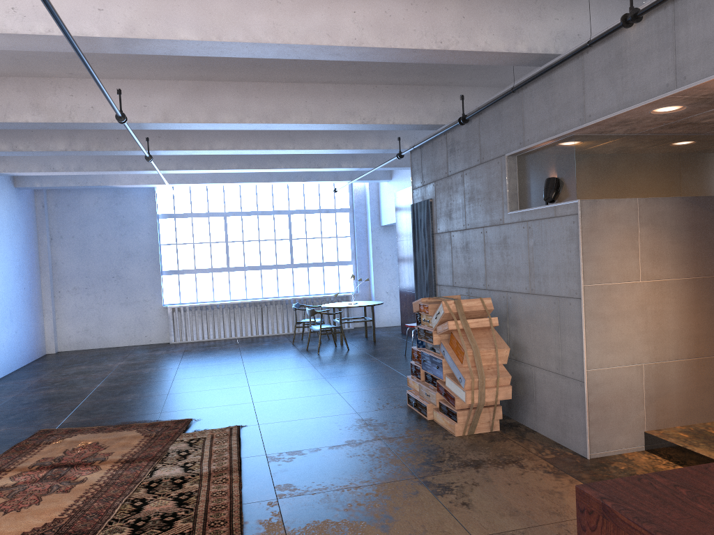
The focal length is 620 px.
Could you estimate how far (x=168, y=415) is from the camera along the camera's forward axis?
7353 millimetres

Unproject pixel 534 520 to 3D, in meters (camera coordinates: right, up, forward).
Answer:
(0.99, -1.56, 4.02)

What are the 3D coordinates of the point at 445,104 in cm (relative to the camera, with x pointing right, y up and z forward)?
(83, 235, 819)

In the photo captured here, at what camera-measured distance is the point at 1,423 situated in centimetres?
737

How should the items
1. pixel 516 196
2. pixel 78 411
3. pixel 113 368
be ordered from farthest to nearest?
pixel 113 368 > pixel 78 411 > pixel 516 196

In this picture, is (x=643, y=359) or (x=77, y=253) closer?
(x=643, y=359)

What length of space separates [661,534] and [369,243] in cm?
1384

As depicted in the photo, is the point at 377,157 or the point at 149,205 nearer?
the point at 377,157

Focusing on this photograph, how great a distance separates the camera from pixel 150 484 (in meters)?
5.00

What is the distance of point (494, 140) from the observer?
6.46 metres

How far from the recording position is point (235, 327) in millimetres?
14754

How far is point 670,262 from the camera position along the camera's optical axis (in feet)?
17.3

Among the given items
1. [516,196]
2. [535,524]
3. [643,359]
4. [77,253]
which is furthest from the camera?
[77,253]

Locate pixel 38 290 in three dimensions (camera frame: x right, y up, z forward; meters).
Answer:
(-7.37, -0.20, 13.21)

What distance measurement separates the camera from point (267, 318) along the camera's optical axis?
14748 mm

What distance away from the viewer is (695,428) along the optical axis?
525 centimetres

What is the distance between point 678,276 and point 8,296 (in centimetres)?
1113

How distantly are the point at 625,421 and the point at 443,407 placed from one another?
5.87 ft

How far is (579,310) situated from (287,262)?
35.5 feet

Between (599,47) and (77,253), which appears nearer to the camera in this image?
(599,47)

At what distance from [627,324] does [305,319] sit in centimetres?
913

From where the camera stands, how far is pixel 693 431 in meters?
5.18

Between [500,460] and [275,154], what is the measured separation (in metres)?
7.87
